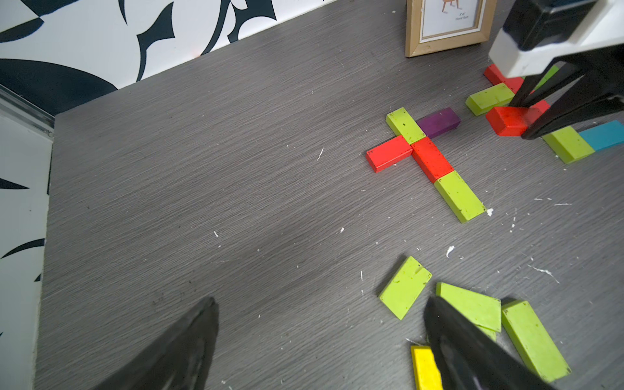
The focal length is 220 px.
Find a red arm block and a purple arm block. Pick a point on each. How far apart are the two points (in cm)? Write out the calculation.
Red arm block: at (510, 121), depth ≈ 22.2 cm
Purple arm block: at (443, 121), depth ≈ 32.4 cm
Difference across the image ≈ 3.1 cm
Depth difference = 32.4 − 22.2 = 10.2 cm
Total distance = √(difference across the image² + depth difference²) = √(3.1² + 10.2²) = 10.7 cm
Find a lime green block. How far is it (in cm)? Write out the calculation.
Location: (536, 347)
Opposite edges: (518, 351), (547, 333)
Apparent span = √((547 − 518)² + (351 − 333)²) = 34 px
Real span ≈ 3.3 cm
Depth = focal length × real span / apparent span = 220 × 3.3 / 34 = 21.4 cm
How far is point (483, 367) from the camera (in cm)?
6.4
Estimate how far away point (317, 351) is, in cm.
24.1
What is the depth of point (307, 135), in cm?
35.7
